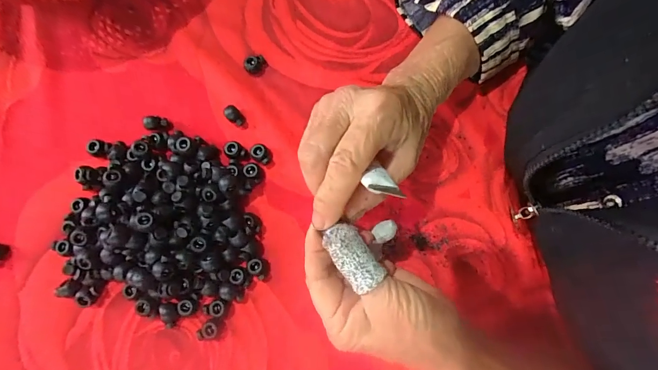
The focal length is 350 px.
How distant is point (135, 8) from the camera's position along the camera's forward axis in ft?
1.099

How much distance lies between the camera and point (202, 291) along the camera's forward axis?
0.270 m

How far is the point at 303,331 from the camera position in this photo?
27.7cm

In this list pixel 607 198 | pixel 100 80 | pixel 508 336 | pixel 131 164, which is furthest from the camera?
pixel 100 80

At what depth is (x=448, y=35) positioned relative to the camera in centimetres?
25.6

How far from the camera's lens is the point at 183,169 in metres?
0.277

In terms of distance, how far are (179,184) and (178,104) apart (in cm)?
8.5

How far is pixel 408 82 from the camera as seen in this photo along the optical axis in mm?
244

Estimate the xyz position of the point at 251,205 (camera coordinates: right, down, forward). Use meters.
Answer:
(-0.066, 0.018, 0.295)

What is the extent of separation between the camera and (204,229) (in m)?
0.270

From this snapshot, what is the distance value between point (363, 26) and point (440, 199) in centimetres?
17.6

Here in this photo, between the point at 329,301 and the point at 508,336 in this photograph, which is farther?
the point at 508,336

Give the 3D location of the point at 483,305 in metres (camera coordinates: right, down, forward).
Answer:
(0.121, 0.094, 0.272)

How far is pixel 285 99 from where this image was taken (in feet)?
1.023

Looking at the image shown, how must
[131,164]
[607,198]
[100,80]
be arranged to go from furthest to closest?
[100,80], [131,164], [607,198]

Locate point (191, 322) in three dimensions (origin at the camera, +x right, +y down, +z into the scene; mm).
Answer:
(-110, 110, 277)

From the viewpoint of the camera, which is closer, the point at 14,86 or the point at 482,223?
the point at 482,223

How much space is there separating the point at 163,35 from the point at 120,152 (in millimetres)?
118

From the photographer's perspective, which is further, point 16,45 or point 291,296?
point 16,45

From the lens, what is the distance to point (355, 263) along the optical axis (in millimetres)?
208

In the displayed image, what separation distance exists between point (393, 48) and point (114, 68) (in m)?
0.260

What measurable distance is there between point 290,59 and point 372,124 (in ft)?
0.530

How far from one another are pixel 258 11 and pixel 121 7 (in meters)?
0.134
